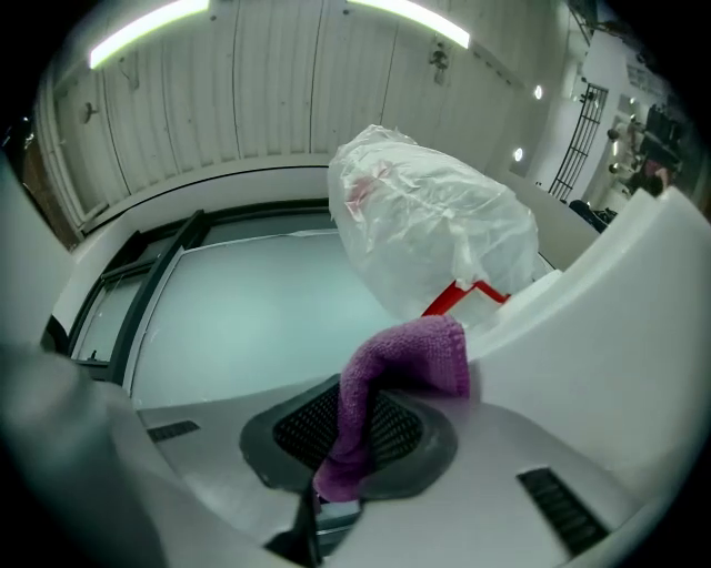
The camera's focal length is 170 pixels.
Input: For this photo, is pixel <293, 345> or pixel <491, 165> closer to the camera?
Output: Pixel <293, 345>.
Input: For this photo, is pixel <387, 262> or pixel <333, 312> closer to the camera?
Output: Pixel <387, 262>.
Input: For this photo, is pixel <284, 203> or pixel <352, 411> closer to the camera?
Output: Pixel <352, 411>.
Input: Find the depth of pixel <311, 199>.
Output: 1538 millimetres.
